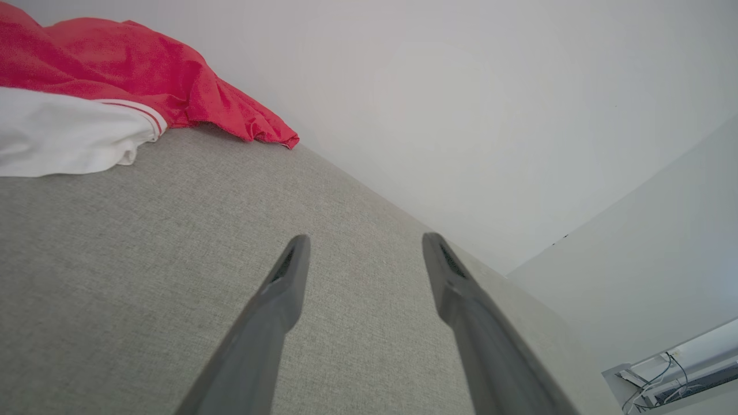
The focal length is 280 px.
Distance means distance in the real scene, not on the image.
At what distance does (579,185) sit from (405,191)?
41.5cm

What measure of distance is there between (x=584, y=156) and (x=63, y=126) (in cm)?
81.3

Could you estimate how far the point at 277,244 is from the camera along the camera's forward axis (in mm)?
247

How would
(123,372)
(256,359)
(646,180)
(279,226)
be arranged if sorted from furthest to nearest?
(646,180)
(279,226)
(123,372)
(256,359)

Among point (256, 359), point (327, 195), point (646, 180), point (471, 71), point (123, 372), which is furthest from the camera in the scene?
point (646, 180)

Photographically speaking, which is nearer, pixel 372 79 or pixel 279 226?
pixel 279 226

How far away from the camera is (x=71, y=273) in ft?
0.496

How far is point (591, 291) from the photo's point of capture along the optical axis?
3.121 ft

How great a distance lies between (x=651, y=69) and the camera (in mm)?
515

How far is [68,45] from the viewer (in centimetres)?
21.7

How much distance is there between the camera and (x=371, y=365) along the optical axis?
0.223 m

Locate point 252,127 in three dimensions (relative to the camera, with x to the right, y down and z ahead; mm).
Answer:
(-134, -86, 330)

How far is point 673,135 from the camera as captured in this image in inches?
23.21

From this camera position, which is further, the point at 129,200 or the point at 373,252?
the point at 373,252

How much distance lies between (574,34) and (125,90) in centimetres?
65.7

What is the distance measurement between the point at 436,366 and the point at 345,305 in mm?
105

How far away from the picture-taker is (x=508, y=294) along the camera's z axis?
48.4 cm

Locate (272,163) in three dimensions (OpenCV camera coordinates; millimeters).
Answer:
(-110, -44, 332)

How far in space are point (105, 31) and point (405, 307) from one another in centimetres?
39.2

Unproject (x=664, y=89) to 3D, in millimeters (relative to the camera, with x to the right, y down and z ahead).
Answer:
(600, -227, 535)

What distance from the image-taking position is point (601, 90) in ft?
1.752

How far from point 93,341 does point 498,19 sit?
0.614 meters

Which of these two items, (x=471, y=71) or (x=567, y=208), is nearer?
(x=471, y=71)
